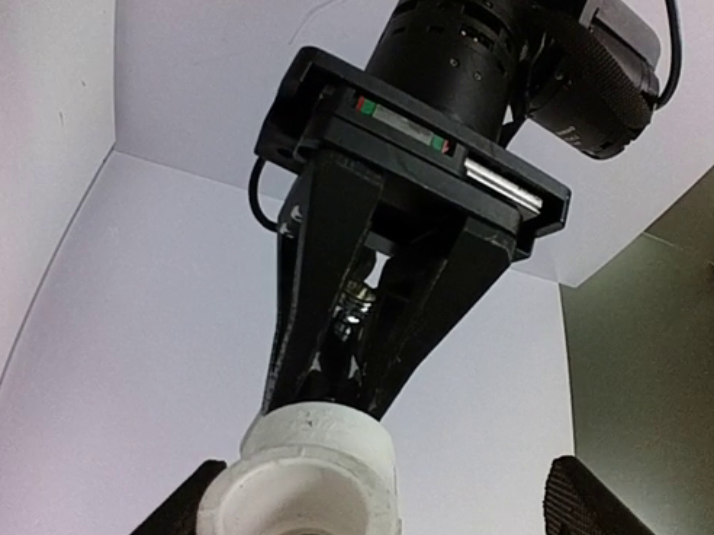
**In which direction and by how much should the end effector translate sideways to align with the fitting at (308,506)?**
18 mm to the left

